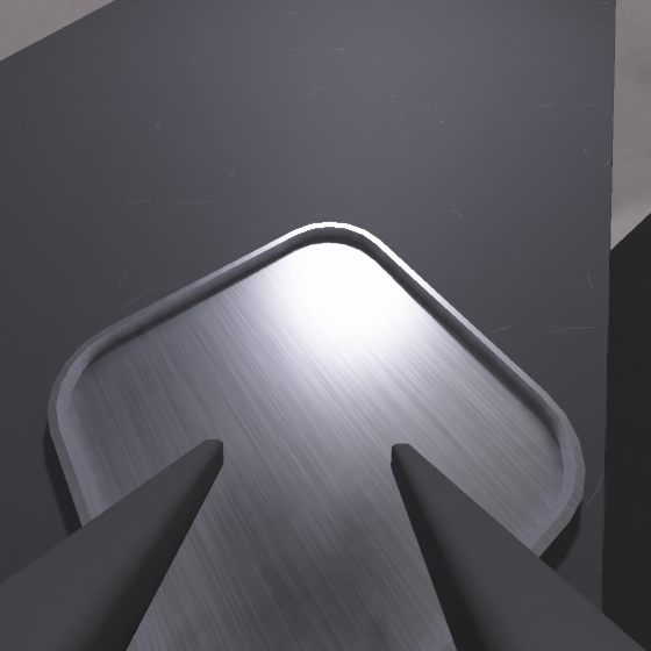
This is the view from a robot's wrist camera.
Would you say the spot at (x=231, y=573) lies more than 200mm from where the camera is? Return JSON.
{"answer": false}
camera to the tray seen at (x=309, y=443) distance pls
Answer in millimetres. Roughly is fine. Return JSON.
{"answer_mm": 181}
Between the spot at (x=255, y=88) and the spot at (x=265, y=526), which is nearer the lens? Return JSON.
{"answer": "spot at (x=265, y=526)"}
How far is the spot at (x=347, y=413) from me, looking through this camera (millimetres)? Roughly is fine. Return JSON.
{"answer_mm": 189}
What's the depth of the spot at (x=359, y=117) in this frame (millimetres)? Roughly is fine. Return JSON.
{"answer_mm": 338}
